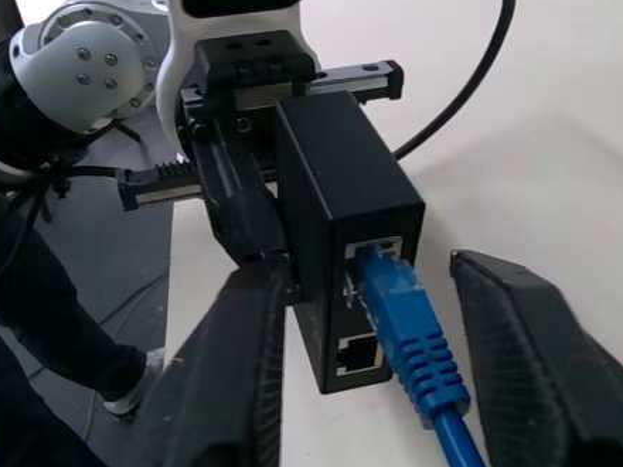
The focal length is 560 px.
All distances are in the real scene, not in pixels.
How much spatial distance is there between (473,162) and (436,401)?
0.661 ft

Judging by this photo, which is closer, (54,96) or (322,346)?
(322,346)

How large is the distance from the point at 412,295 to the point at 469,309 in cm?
1.2

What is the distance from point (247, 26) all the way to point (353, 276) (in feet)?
0.342

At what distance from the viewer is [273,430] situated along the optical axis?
0.068 metres

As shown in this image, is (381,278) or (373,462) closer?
(381,278)

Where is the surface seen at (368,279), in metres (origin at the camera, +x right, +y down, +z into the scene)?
(0.012, 0.009, 0.113)

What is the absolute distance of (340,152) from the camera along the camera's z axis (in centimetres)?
12.7

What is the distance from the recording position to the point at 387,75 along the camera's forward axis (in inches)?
7.86

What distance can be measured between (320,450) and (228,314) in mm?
150

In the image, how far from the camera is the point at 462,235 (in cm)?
24.7

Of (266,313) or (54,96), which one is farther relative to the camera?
(54,96)

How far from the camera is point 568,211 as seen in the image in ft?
0.768

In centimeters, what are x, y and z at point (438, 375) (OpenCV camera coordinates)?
(2.2, 2.4, 9.5)

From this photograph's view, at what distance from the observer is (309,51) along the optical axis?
0.623 feet

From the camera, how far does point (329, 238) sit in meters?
0.113

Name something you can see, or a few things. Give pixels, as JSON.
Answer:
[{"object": "blue Ethernet cable", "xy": [414, 343]}]

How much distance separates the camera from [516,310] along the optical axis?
73 mm
